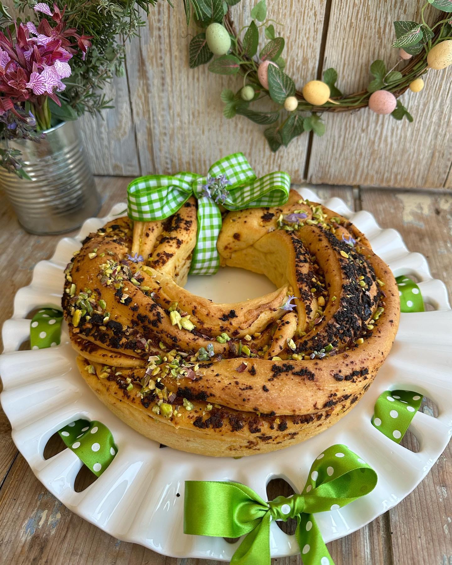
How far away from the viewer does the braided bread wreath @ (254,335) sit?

0.462 metres or so.

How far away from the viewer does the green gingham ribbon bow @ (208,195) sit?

0.542 metres or so.

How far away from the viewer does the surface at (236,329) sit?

0.457 metres or so.

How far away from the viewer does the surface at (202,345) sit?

0.449 metres or so.

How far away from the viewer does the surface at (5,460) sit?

0.460 metres or so.

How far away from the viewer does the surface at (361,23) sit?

0.564 metres or so.

